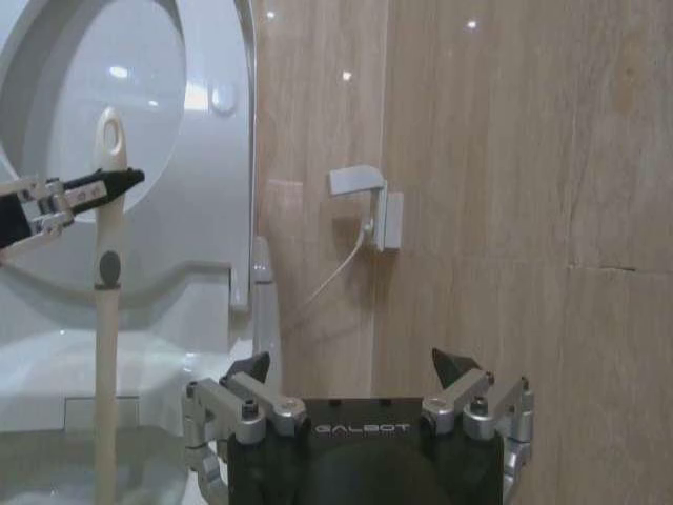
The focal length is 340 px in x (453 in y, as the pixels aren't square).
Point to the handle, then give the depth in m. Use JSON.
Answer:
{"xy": [105, 316], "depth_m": 0.293}

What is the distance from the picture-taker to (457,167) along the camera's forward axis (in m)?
0.51

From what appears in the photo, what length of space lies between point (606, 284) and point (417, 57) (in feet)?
1.68

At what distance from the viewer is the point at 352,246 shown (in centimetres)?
85.7

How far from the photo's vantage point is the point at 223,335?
0.44 metres

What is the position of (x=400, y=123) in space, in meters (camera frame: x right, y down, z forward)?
(0.129, -0.221, 0.746)

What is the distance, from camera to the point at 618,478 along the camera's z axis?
0.830 feet

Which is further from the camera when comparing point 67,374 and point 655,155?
point 67,374

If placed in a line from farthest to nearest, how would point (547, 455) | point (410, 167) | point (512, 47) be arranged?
point (410, 167)
point (512, 47)
point (547, 455)

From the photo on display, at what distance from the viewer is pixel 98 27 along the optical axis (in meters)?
0.48

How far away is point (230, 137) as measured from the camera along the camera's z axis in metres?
0.42

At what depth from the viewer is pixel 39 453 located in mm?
365

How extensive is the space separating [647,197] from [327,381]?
689 millimetres

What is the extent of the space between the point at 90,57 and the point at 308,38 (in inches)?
18.97

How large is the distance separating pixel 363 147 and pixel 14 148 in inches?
25.21

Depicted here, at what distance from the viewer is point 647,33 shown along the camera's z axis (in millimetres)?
257

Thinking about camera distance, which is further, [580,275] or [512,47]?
[512,47]

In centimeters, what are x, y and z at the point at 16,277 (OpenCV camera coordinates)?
(-38.1, 1.7, 39.5)
